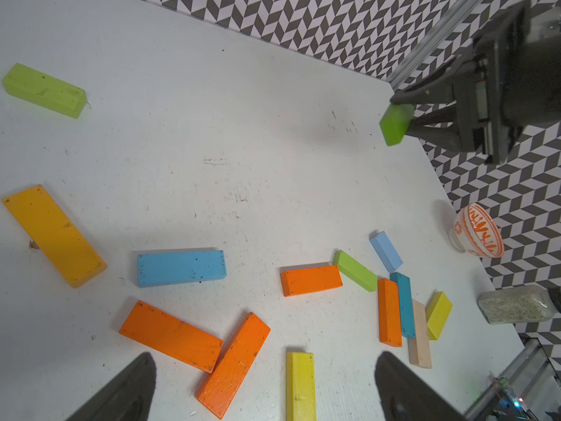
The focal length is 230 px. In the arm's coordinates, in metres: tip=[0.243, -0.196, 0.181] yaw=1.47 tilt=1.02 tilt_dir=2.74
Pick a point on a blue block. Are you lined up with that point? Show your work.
Blue block: at (182, 267)
Going straight down, the gripper lands at: (184, 358)
Gap right in the picture ≈ -0.013 m
Gap up in the picture ≈ 0.078 m
Picture right, in the arm's axes = (cos(yaw), sin(yaw)) = (cos(1.47), sin(1.47)) = (0.101, 0.995)
Picture up, in the arm's axes = (-sin(yaw), cos(yaw)) = (-0.995, 0.101)
Move = gap right × picture right + gap up × picture up = -0.013 × (0.101, 0.995) + 0.078 × (-0.995, 0.101) = (-0.079, -0.005) m
Goal = tip + move = (0.243, -0.196) + (-0.079, -0.005) = (0.164, -0.201) m
Distance to move = √((-0.079)² + (-0.005)²) = 0.079 m
Lined up (within 0.02 m)? 0.079 ≥ 0.02, so no
